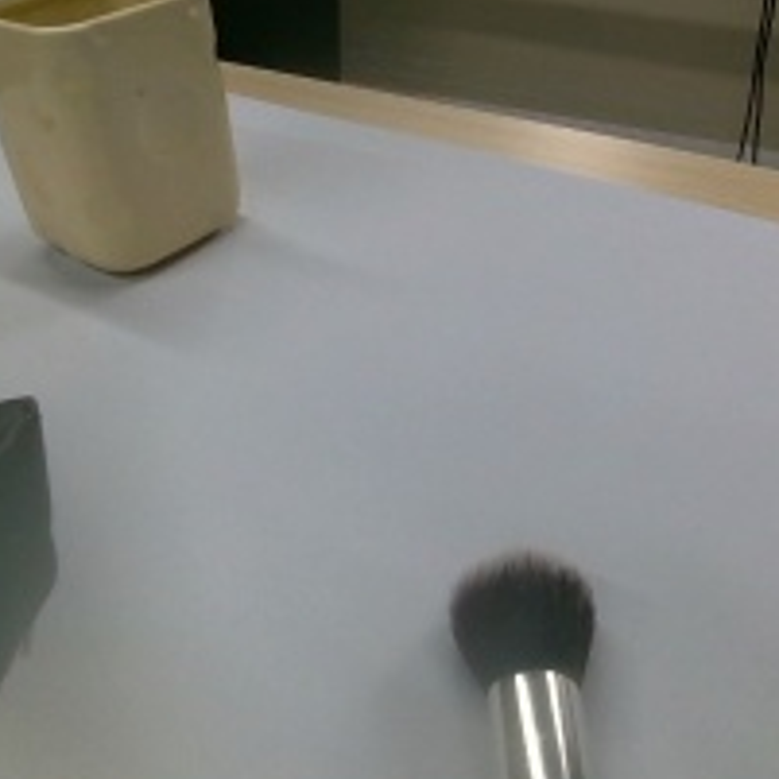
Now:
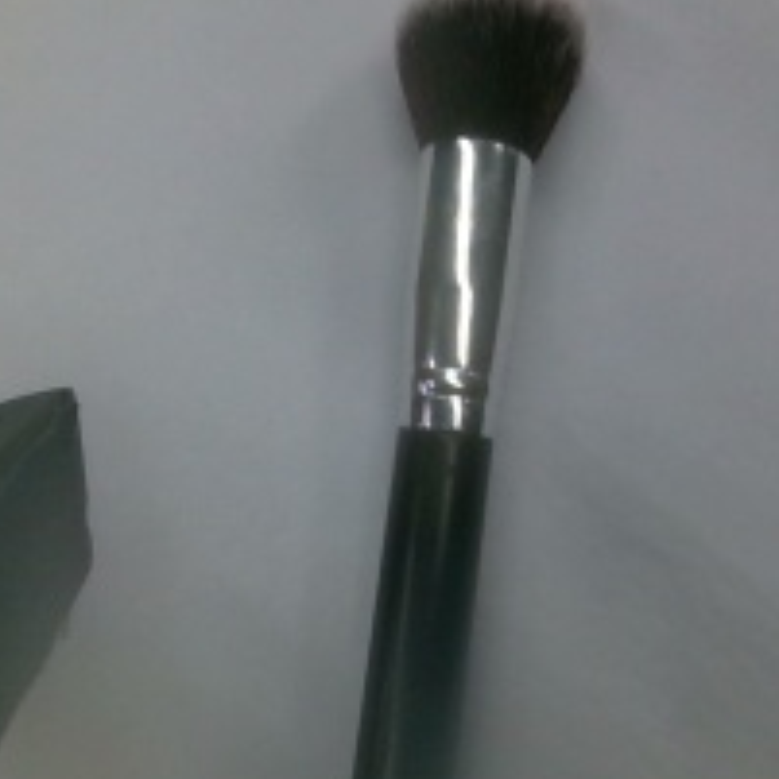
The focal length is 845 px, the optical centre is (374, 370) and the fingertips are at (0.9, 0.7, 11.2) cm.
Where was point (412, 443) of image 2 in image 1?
out of view
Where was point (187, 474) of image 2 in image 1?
out of view
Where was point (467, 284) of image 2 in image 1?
out of view
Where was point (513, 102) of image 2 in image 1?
[555, 637]
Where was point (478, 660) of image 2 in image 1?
out of view
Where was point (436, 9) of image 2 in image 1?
[481, 581]
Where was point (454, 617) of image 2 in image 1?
out of view
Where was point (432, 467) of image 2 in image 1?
out of view
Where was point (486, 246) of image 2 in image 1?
[561, 757]
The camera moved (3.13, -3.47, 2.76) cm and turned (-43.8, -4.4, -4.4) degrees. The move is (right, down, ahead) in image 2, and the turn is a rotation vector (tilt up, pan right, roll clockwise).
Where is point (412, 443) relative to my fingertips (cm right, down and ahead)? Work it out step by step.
Same point in image 1: out of view, so can't triangulate
Depth ~ 14.4 cm
Right of the camera = (x - centre x) * depth / focal length = (412 - 374) * 14.4 / 845 = 0.6 cm
Down from the camera = (y - centre y) * depth / focal length = (443 - 370) * 14.4 / 845 = 1.2 cm
From the fingertips = (right, down, depth) - fingertips = (0.6, 1.2, 14.4) - (0.9, 0.7, 11.2) = (-0.3, 0.5, 3.2) cm
Between the fingers? no
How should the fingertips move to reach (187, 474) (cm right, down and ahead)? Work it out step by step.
Same point in image 1: out of view, so can't triangulate
Depth ~ 16.1 cm
Right of the camera = (x - centre x) * depth / focal length = (187 - 374) * 16.1 / 845 = -3.6 cm
Down from the camera = (y - centre y) * depth / focal length = (474 - 370) * 16.1 / 845 = 2.0 cm
From the fingertips = (right, down, depth) - fingertips = (-3.6, 2.0, 16.1) - (0.9, 0.7, 11.2) = (-4.5, 1.3, 4.9) cm
Between the fingers? no
